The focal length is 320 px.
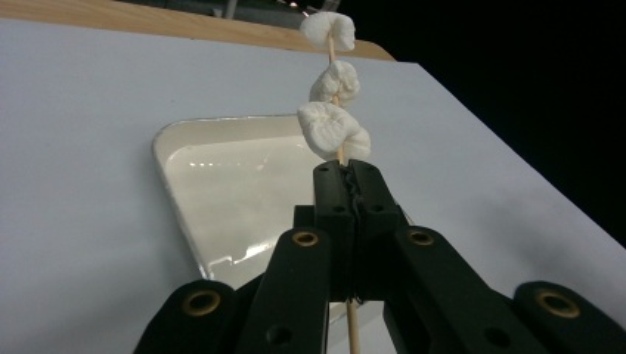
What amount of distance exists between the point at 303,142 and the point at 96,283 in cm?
17.7

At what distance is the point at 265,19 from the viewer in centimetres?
194.1

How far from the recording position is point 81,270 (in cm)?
14.5

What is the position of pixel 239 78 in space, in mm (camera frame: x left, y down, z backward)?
(69, -93, -301)

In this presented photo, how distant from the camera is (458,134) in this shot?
1.398 ft

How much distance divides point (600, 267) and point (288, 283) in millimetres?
436

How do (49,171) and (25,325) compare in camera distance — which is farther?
(49,171)

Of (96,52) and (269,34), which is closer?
(96,52)

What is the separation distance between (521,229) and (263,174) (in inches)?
11.02

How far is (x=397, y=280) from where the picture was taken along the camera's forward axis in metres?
0.071

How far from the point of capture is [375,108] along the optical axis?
0.377 metres

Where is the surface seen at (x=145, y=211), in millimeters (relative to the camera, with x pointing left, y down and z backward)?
(93, 19, -177)

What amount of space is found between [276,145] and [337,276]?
7.37 inches

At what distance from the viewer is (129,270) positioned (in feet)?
0.503

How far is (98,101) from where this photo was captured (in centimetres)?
21.5

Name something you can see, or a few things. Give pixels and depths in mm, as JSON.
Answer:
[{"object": "white tray", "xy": [222, 192], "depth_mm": 205}]

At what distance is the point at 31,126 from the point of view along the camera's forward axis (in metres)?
0.183

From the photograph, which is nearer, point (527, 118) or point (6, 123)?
point (6, 123)
